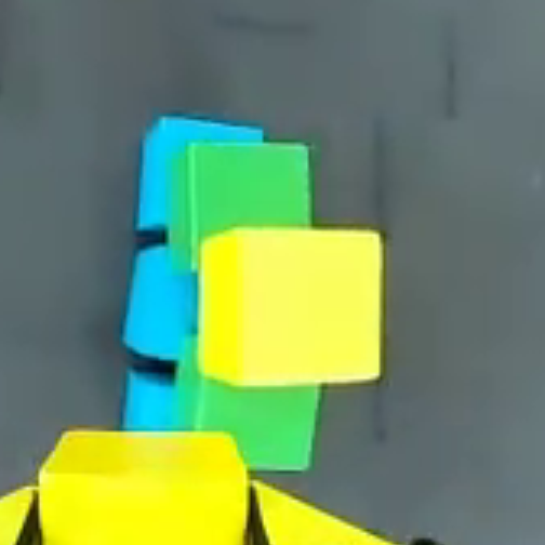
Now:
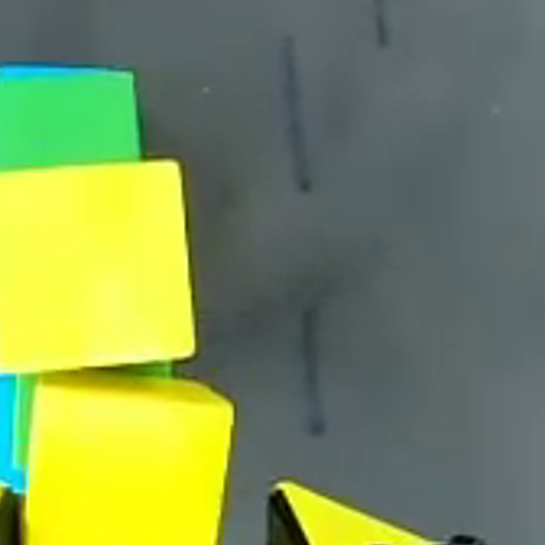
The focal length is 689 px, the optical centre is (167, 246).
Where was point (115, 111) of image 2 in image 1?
[291, 179]
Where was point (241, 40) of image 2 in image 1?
[343, 108]
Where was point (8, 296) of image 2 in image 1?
[257, 336]
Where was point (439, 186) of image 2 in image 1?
[487, 244]
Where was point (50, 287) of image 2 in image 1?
[288, 329]
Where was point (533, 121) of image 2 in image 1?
out of view
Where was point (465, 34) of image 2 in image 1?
[517, 116]
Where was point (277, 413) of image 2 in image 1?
[349, 426]
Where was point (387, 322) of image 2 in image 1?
[439, 355]
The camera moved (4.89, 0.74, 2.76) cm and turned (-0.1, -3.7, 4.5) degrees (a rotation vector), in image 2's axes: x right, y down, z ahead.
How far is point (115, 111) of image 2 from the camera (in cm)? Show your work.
Match in image 1: (291, 179)
Lens distortion: small
Corrected for the turn = (291, 179) rotated by (0.1, 3.7, -4.5) degrees = (332, 165)
Parallax in x = 332 − 115 = 217 px
Pixels from centre = 332 − 167 = 165 px
Depth = (focal length × move right − pixels from centre × move ahead) / parallax = (689 × 4.89 − 165 × 2.76) / 217 = (3369.21 − 455.4) / 217 = 2913.81 / 217 = 13.4 cm
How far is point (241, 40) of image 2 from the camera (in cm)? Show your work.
Match in image 1: (343, 108)
Lens distortion: too large to triangulate
Estimated depth ≈ 19.5 cm
